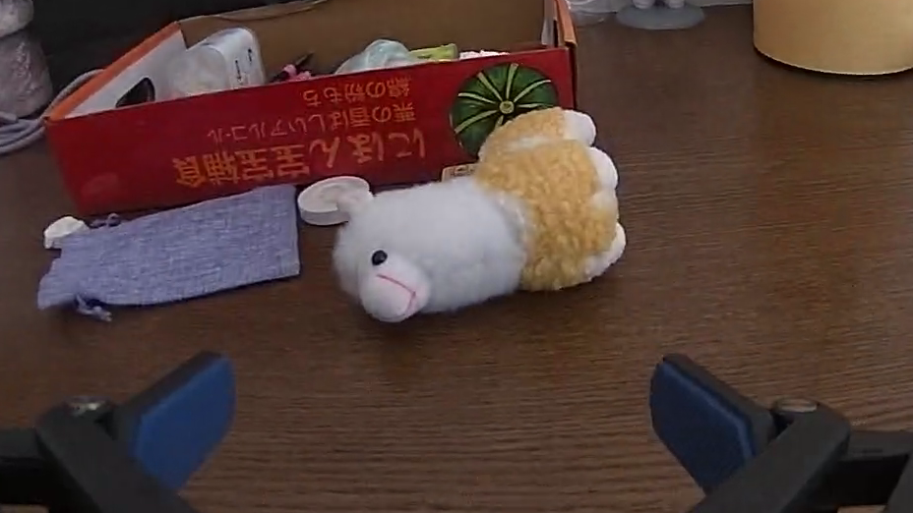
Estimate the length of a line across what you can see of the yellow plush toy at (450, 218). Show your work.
True size ≈ 11.7 cm
Edge pixels: (338, 242), (616, 185)
Size in pixels = sqrt((616 - 338)^2 + (242 - 185)^2) = 284 px
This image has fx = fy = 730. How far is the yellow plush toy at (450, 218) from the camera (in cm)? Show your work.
Distance from the camera = focal length * true size / size in pixels = 730 * 11.7 / 284 = 30.1 cm
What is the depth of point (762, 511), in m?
0.065
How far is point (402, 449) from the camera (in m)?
0.243
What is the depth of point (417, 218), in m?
0.293
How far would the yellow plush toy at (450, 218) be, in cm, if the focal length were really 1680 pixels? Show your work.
Distance from the camera = focal length * true size / size in pixels = 1680 * 11.7 / 284 = 69.2 cm
